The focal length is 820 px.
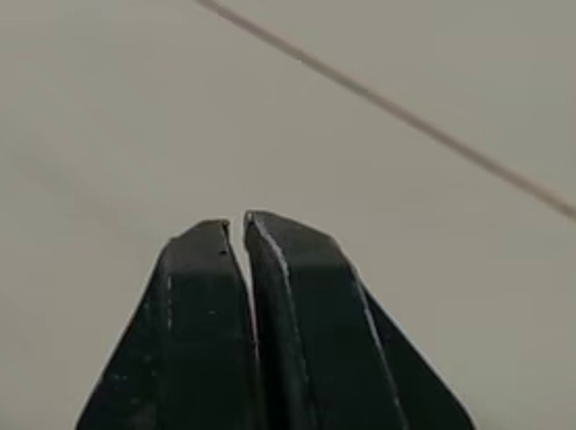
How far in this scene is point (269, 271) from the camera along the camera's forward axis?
0.079 metres

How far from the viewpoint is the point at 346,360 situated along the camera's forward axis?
0.231 ft

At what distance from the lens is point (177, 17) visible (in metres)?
0.307

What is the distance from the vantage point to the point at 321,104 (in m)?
0.268

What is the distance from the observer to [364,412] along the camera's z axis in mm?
67

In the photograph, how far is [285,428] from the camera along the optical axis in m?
0.067

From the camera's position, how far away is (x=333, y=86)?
272 millimetres
